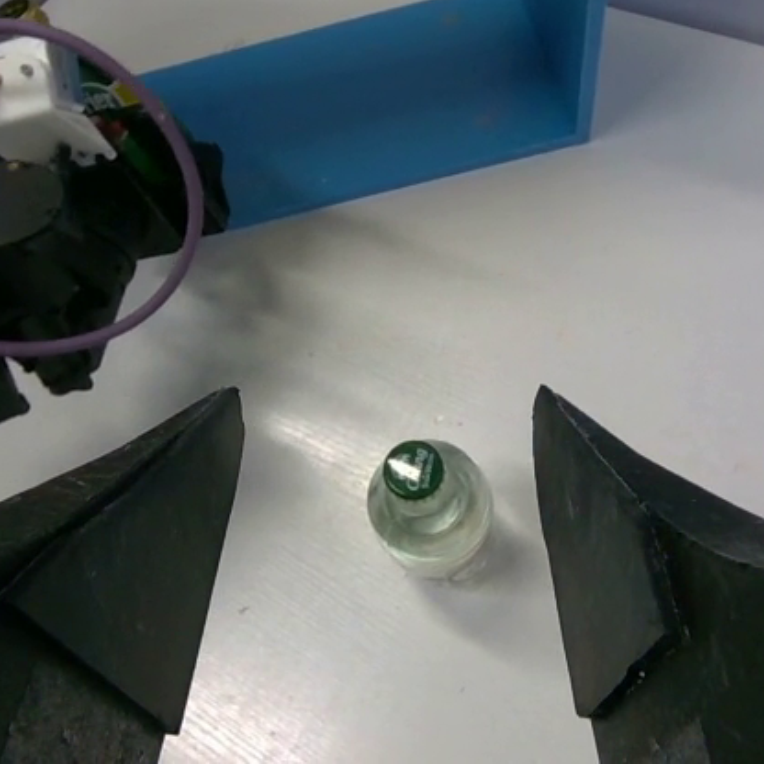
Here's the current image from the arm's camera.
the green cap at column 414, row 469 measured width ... 3 centimeters
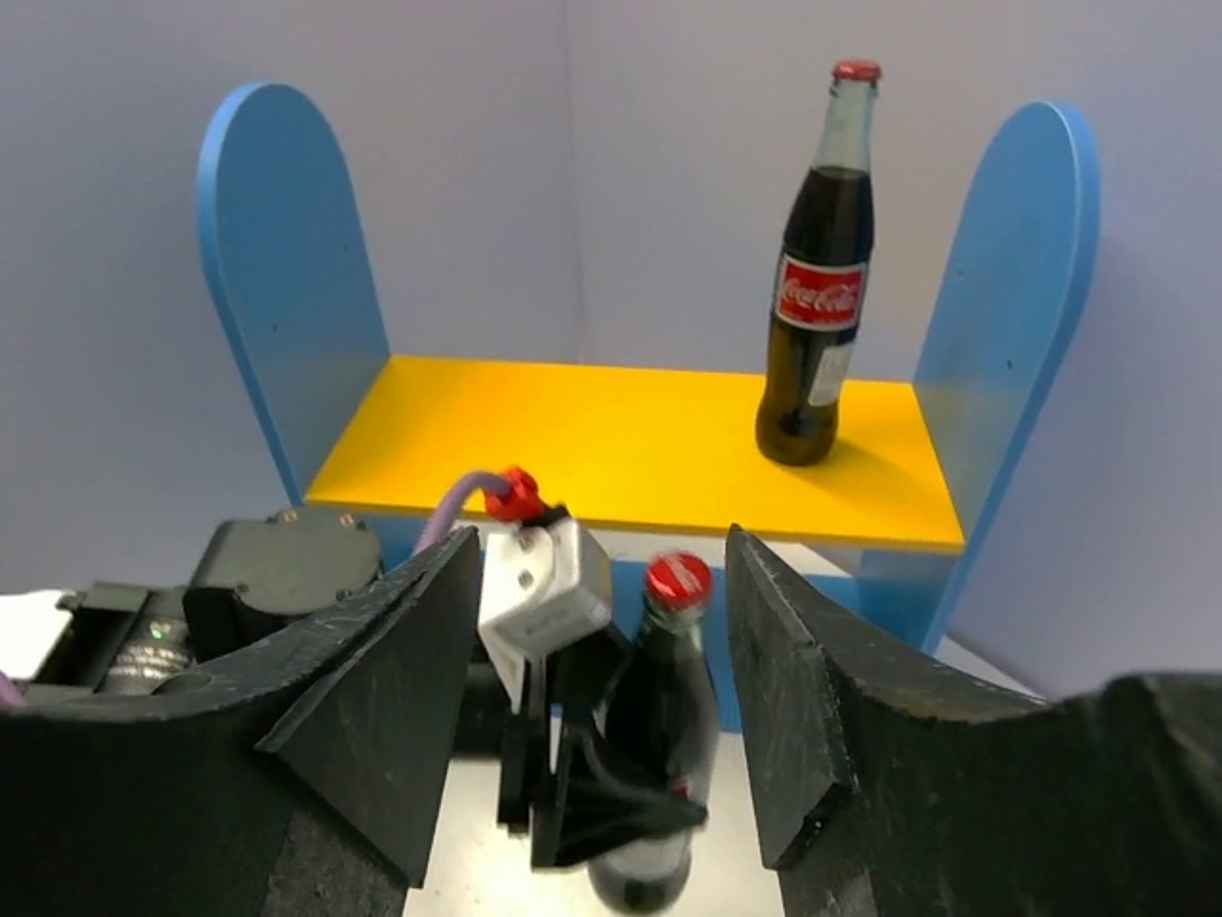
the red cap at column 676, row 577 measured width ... 3 centimeters
